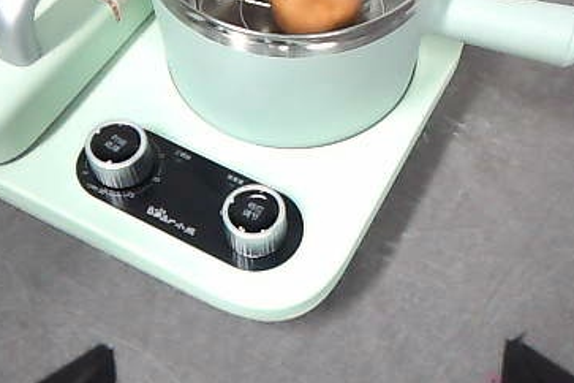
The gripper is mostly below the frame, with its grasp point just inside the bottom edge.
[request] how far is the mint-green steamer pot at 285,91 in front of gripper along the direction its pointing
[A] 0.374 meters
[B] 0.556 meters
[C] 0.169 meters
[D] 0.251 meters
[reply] [D]
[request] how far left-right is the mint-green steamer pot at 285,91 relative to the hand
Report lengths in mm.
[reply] 11 millimeters left
